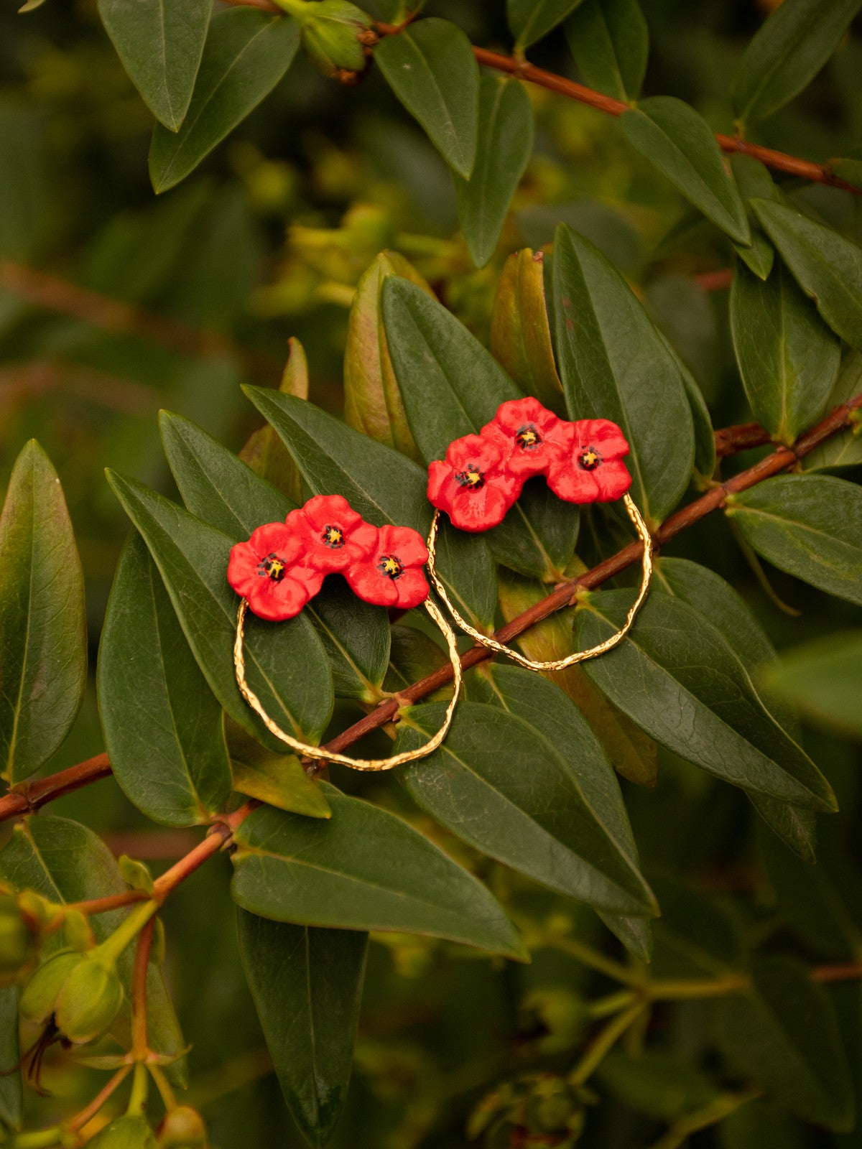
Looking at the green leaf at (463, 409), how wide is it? Probably around 1.9 cm.
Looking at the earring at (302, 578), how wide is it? Probably around 3.4 cm.
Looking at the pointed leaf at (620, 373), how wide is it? Probably around 1.9 cm.
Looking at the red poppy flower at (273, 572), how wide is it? Probably around 1.4 cm.
